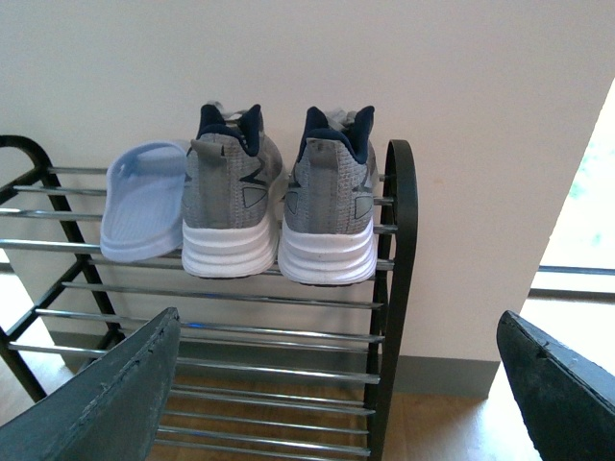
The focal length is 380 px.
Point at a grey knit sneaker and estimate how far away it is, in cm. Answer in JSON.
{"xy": [328, 249], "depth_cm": 30.3}
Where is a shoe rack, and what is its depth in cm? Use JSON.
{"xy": [300, 412], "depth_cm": 77.5}
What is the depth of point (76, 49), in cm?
47.6
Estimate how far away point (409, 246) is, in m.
0.30
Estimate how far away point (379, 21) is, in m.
0.42
